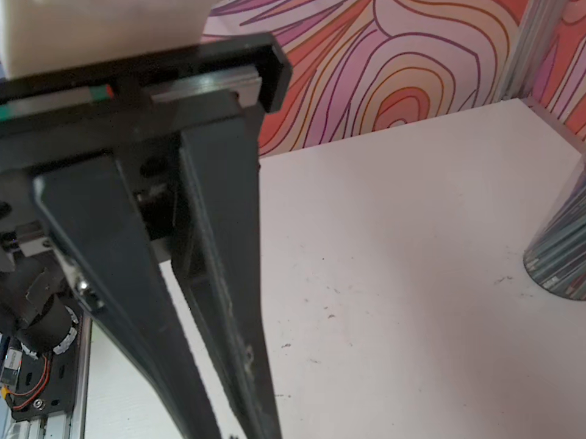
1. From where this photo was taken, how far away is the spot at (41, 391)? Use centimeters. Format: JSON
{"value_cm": 40.5}
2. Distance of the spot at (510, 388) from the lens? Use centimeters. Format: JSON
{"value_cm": 43.3}
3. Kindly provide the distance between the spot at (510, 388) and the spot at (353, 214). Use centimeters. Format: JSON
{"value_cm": 27.3}
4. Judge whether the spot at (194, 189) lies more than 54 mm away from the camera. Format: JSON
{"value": true}
